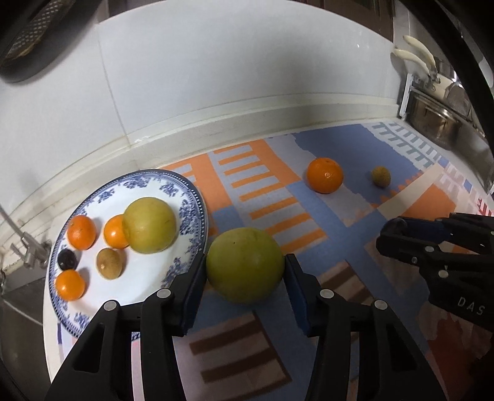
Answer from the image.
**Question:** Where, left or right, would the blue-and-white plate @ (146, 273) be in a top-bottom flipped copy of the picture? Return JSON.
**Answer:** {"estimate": "left"}

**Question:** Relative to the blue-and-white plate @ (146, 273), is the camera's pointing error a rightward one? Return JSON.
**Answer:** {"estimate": "yes"}

